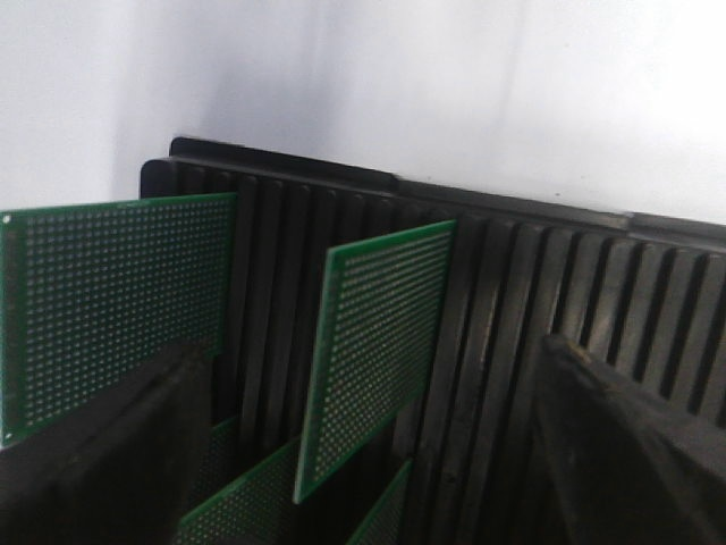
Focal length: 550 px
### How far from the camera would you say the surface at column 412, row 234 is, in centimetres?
It's roughly 15.2 centimetres from the lens.

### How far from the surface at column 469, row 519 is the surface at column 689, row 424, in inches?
It's about 5.6 inches.

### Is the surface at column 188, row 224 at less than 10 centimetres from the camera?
no

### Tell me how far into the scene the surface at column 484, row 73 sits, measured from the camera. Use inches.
About 8.3 inches.

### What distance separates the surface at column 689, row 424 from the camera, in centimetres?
That's 7.6 centimetres.

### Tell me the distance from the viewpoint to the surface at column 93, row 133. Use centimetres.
It's roughly 23.8 centimetres from the lens.

